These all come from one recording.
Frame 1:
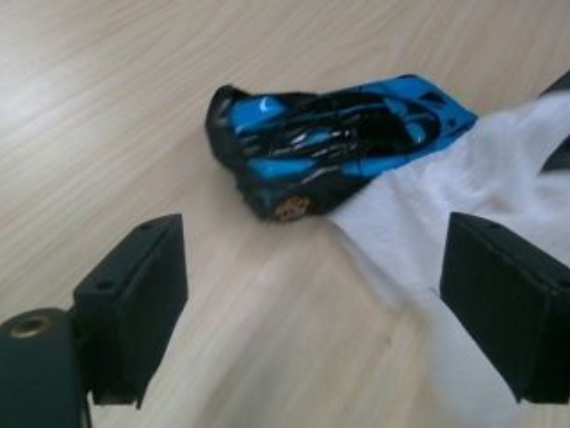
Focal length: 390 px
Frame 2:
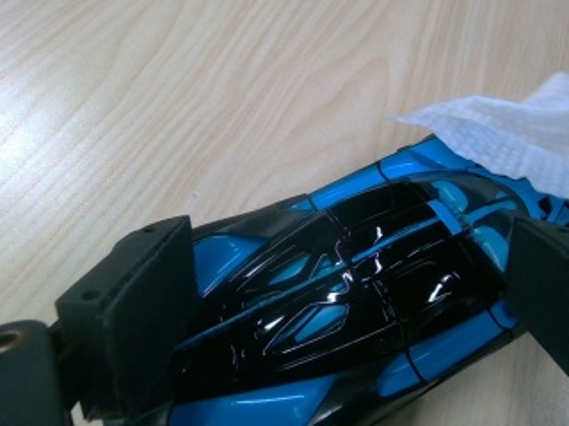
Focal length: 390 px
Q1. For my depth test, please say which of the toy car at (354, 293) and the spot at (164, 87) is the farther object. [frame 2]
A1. spot at (164, 87)

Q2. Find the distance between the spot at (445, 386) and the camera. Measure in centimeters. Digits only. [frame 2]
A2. 10.8

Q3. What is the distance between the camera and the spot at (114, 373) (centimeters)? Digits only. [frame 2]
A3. 6.3

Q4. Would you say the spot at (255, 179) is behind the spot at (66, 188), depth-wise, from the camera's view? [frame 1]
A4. No

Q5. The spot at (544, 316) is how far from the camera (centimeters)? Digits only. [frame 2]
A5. 7.4

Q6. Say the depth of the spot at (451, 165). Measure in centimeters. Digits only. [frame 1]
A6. 17.8

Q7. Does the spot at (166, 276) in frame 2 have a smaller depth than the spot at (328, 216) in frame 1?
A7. Yes

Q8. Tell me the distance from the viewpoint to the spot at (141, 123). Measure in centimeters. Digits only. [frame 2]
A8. 17.3

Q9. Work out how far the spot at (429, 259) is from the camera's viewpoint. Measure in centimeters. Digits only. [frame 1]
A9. 17.4

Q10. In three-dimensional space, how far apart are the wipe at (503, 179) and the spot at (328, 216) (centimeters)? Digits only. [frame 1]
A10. 7.6

